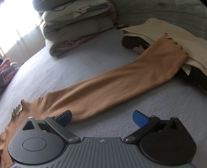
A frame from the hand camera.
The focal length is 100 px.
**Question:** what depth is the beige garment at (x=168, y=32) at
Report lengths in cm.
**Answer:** 19.8

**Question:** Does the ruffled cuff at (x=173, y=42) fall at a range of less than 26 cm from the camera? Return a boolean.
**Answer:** true

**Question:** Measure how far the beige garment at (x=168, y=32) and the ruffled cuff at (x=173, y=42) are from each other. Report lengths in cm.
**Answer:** 9.2

